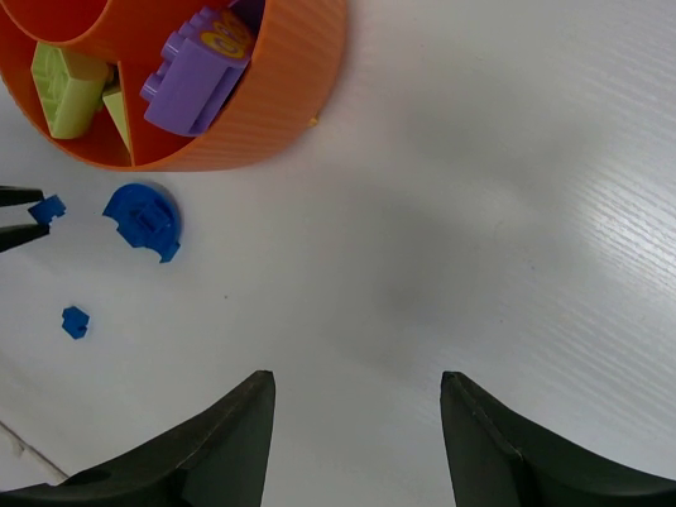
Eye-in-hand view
<question>To find the blue rounded lego @ <147, 215> in a copy of this photo flipped top-to-bottom, should you look on the left or right?</question>
<answer>left</answer>
<question>With one ping from a sonar on the camera, would it pick up the echo off the purple lego @ <206, 56> after the one off the blue rounded lego @ <147, 215>?</question>
<answer>no</answer>
